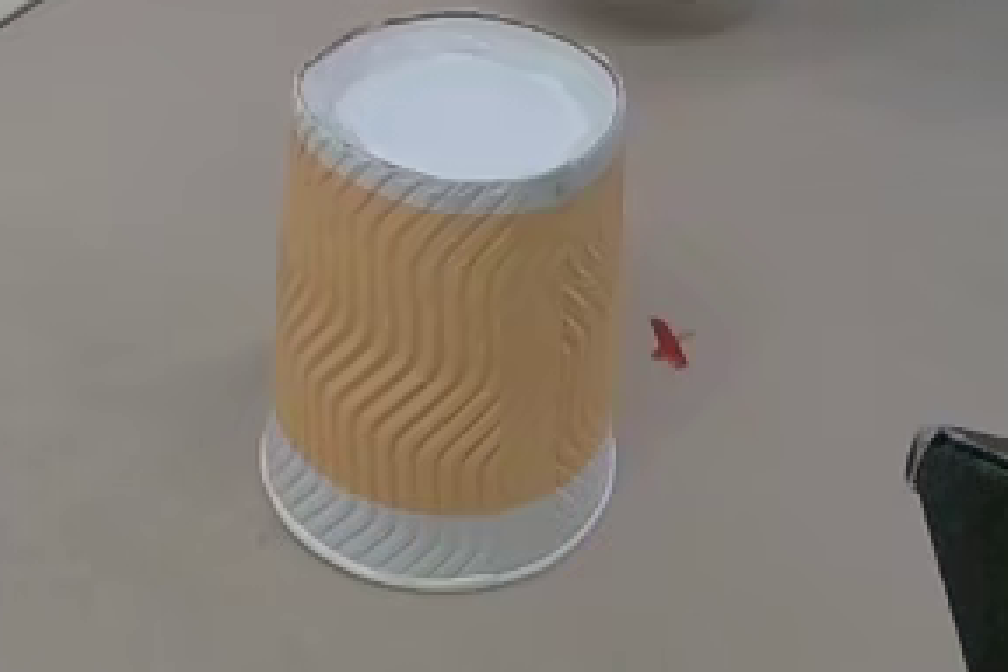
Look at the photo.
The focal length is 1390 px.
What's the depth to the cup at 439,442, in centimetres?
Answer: I'd say 22.4 cm.
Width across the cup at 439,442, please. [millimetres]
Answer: Around 57 mm, I'd say.
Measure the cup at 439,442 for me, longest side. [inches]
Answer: I make the cup at 439,442 about 3.9 in.
